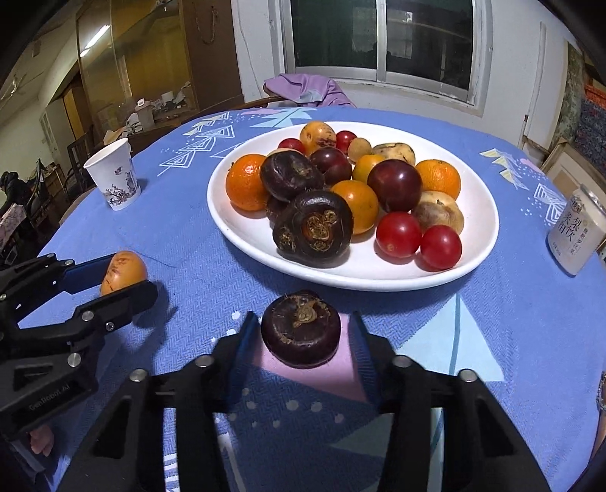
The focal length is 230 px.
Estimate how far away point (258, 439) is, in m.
0.09
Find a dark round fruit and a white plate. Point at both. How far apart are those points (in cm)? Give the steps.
Dark round fruit: at (299, 327), depth ~ 11.1 cm
White plate: at (364, 270), depth ~ 14.4 cm
Offset across the image ~ 4.8 cm
Depth offset = 14.4 - 11.1 = 3.3 cm
Straight-line distance = sqrt(offset across the image**2 + depth offset**2) = sqrt(4.8**2 + 3.3**2) = 5.8 cm
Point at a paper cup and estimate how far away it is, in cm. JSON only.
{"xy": [116, 176], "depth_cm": 21.0}
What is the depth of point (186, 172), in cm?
28.2
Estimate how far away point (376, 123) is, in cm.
34.7
